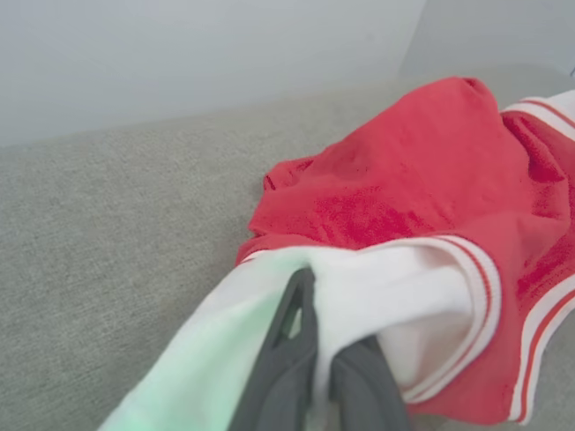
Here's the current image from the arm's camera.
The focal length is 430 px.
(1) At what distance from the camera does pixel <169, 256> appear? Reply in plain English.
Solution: Relative to the camera, pixel <169, 256> sits at a depth of 9.3 inches.
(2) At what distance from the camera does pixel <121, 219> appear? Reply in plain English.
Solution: Relative to the camera, pixel <121, 219> sits at a depth of 9.9 inches.
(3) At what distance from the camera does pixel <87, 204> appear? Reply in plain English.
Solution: Relative to the camera, pixel <87, 204> sits at a depth of 10.1 inches.
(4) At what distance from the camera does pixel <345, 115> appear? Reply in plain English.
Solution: Relative to the camera, pixel <345, 115> sits at a depth of 14.6 inches.
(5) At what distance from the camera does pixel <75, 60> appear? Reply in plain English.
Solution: Relative to the camera, pixel <75, 60> sits at a depth of 16.1 inches.
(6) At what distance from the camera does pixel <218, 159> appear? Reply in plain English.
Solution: Relative to the camera, pixel <218, 159> sits at a depth of 11.8 inches.
